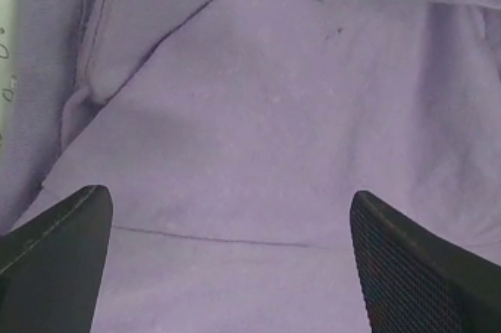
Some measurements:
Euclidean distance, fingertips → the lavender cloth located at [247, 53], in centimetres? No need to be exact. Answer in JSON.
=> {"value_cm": 6}
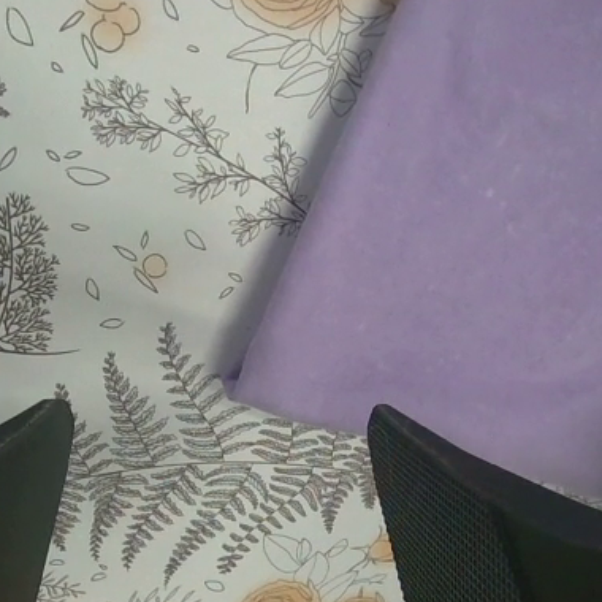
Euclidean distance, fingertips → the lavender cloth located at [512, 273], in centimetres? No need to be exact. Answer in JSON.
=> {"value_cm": 14}
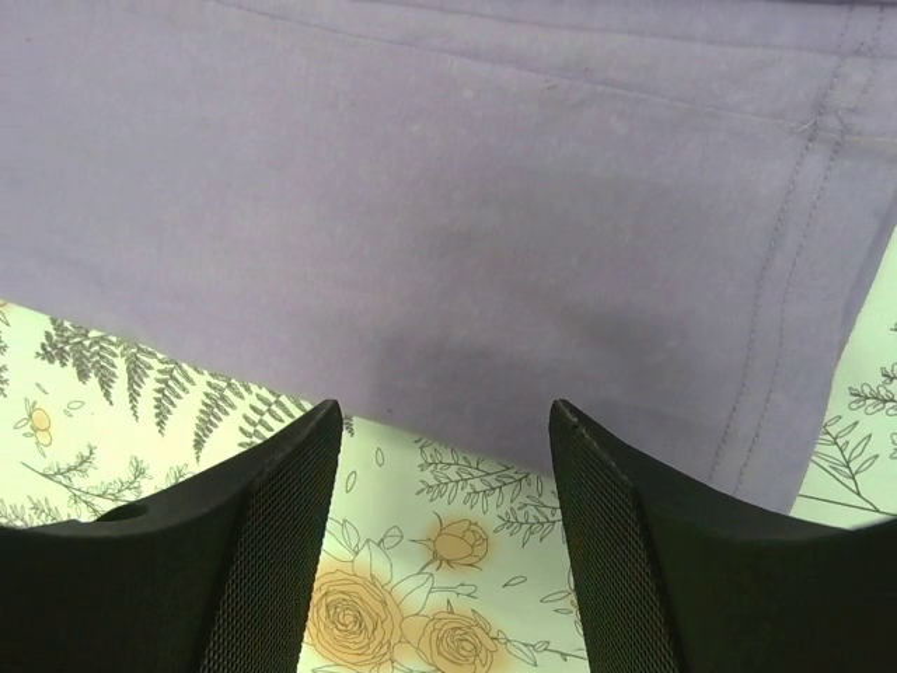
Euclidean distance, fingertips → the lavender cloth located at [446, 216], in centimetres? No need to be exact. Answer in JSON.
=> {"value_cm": 6}
